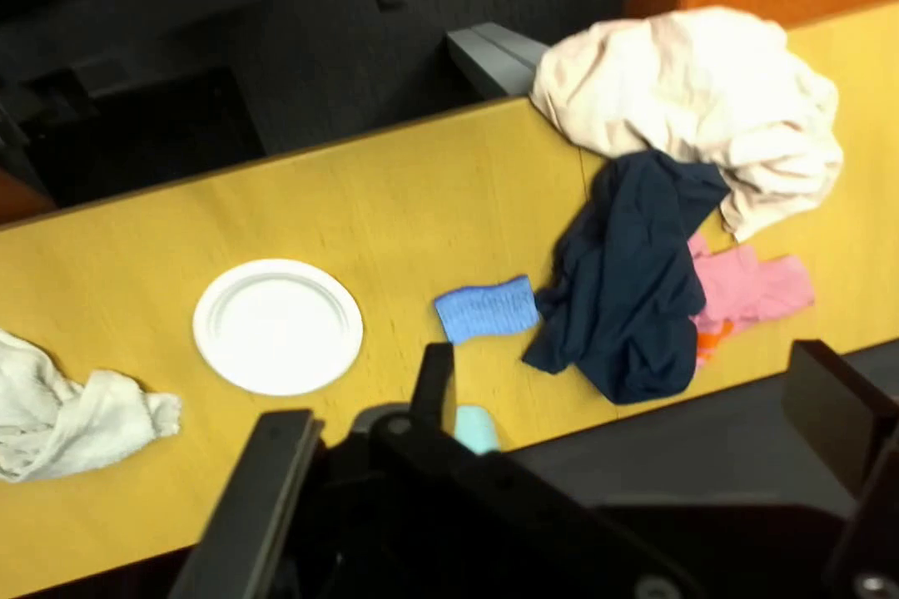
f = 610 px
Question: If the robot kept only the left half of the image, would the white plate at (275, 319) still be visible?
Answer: Yes.

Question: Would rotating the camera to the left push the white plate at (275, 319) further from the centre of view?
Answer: No.

